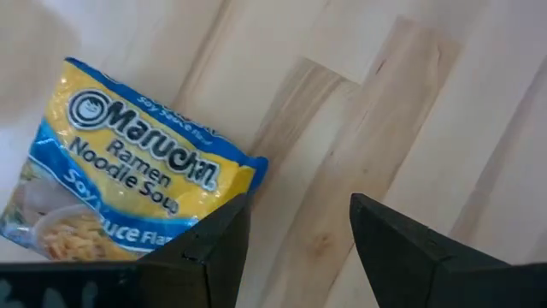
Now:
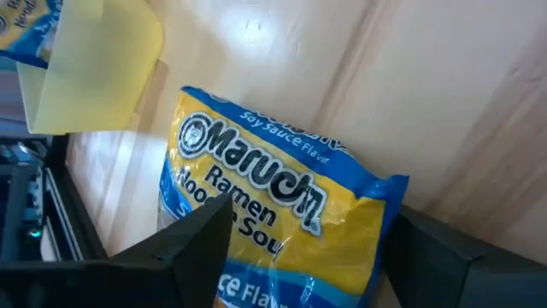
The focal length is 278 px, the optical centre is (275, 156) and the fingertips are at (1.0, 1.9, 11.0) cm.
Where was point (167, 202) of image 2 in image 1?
[53, 168]
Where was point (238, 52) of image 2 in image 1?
[94, 37]
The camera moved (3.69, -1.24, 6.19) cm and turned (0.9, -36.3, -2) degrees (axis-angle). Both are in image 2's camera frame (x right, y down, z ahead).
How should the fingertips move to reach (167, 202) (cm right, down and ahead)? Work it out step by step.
Match in image 1: (53, 168)
Lens distortion: small
With the camera's turn undone = (53, 168) rotated by (-0.9, 36.3, 2) degrees = (263, 166)
Parallax in x = 263 - 167 = 96 px
Pixels from centre = 263 - 275 = -12 px
Depth = (focal length · move right - pixels from centre · move ahead) / parallax = (278 · 3.69 - (-12) · 6.19) / 96 = (1025.82 - (-74.28)) / 96 = 1100.1 / 96 = 11.5 cm
Right of the camera = (x - centre x) · depth / focal length = (167 - 275) · 11.5 / 278 = -4.5 cm
Down from the camera = (y - centre y) · depth / focal length = (202 - 156) · 11.5 / 278 = 1.9 cm
Offset = (right, down, depth) - fingertips = (-4.5, 1.9, 11.5) - (1.0, 1.9, 11.0) = (-5.5, 0.0, 0.5) cm
If I closed now, would that point be between the fingertips? no
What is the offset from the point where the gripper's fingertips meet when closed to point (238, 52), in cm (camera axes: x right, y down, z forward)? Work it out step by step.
Match in image 1: (94, 37)
Lens distortion: small
With the camera's turn undone = (94, 37) rotated by (-0.9, 36.3, 2) degrees = (294, 58)
Parallax in x = 294 - 238 = 56 px
Pixels from centre = 294 - 275 = 19 px
Depth = (focal length · move right - pixels from centre · move ahead) / parallax = (278 · 3.69 - 19 · 6.19) / 56 = (1025.82 - 117.61) / 56 = 908.21 / 56 = 16.2 cm
Right of the camera = (x - centre x) · depth / focal length = (238 - 275) · 16.2 / 278 = -2.2 cm
Down from the camera = (y - centre y) · depth / focal length = (52 - 156) · 16.2 / 278 = -6.1 cm
Offset = (right, down, depth) - fingertips = (-2.2, -6.1, 16.2) - (1.0, 1.9, 11.0) = (-3.2, -8.0, 5.2) cm
If I closed now, would that point be between the fingertips? no
